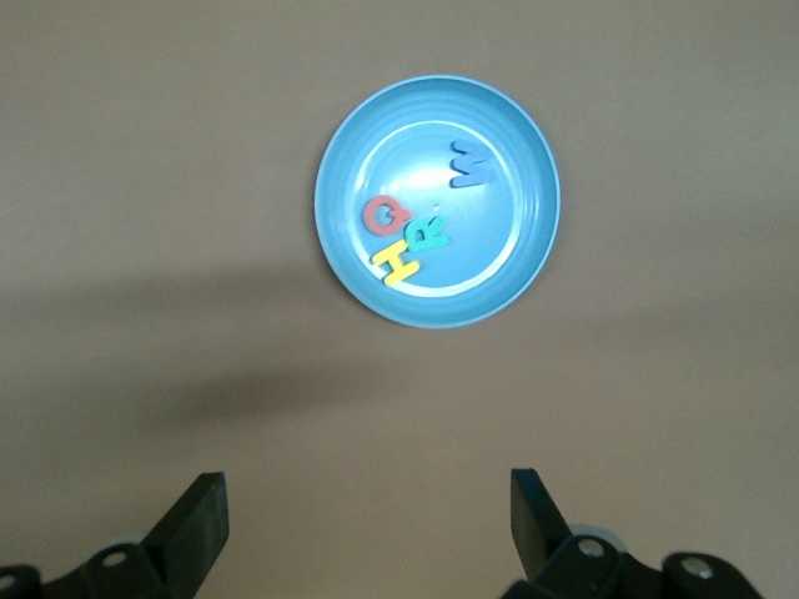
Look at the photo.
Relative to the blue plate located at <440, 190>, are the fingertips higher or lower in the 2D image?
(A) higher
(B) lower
B

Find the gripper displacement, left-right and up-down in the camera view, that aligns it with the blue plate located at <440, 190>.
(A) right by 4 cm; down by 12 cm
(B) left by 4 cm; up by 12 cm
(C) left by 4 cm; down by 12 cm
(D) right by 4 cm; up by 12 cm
D

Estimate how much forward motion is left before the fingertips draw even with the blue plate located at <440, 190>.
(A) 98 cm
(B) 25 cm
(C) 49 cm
B

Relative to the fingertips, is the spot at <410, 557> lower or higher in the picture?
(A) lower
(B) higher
A

